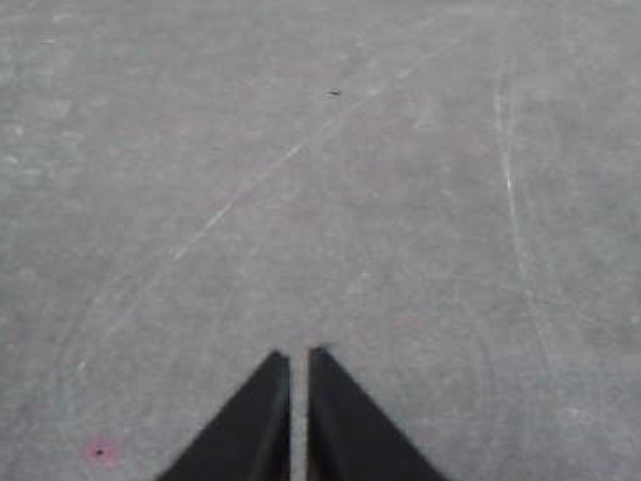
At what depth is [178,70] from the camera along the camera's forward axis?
0.46 metres

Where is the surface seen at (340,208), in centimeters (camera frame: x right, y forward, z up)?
(0.9, 35.9, 1.4)

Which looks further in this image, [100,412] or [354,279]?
[354,279]

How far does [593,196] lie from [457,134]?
0.252 feet

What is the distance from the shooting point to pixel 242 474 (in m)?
0.09

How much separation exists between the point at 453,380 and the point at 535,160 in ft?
0.54

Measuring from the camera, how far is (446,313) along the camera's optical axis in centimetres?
31.1

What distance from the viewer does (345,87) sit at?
45.3cm

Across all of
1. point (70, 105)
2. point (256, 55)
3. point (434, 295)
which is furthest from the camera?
point (256, 55)

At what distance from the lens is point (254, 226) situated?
0.34 metres

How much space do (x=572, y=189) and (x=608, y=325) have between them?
9.5cm

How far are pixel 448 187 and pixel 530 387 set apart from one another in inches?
4.84

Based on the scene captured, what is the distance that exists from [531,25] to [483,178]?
0.21m

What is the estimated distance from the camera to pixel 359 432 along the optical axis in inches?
3.76

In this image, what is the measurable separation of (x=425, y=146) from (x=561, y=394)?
0.537 feet

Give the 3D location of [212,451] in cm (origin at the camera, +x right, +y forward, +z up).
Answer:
(-1.2, 9.1, -2.4)

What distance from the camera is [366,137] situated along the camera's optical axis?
1.349 ft

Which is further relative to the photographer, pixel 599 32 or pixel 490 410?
pixel 599 32

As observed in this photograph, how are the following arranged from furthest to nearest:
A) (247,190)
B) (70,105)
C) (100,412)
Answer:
(70,105) > (247,190) > (100,412)

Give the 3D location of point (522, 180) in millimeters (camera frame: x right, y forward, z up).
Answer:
(98, 390, 29)

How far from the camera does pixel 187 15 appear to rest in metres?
0.52

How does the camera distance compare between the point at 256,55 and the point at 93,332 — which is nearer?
the point at 93,332

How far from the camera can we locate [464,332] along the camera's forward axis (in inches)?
11.94
